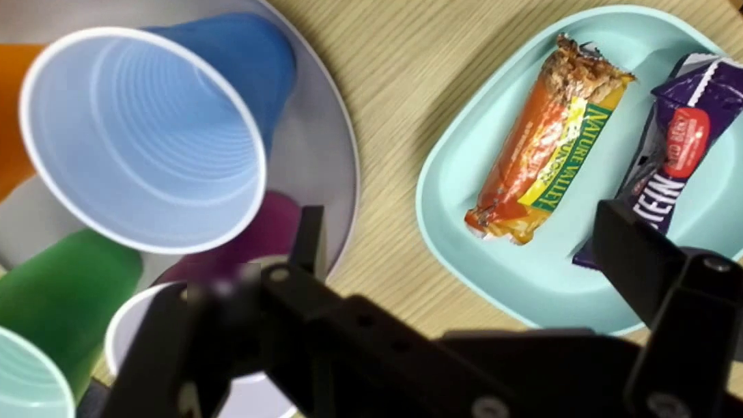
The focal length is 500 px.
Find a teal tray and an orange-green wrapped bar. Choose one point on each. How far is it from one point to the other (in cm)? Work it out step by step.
Teal tray: at (512, 302), depth ~ 33.7 cm
Orange-green wrapped bar: at (550, 145), depth ~ 27.6 cm
Gap in the image plane ~ 10.3 cm
Depth gap = 33.7 - 27.6 = 6.1 cm
Straight-line distance = sqrt(gap in the image plane**2 + depth gap**2) = sqrt(10.3**2 + 6.1**2) = 12.0 cm
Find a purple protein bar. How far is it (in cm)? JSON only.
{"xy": [709, 111], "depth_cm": 25.5}
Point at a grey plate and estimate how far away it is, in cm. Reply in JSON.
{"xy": [327, 124], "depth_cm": 30.4}
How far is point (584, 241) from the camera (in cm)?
32.9
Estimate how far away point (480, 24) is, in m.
0.282
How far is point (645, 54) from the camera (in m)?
0.282
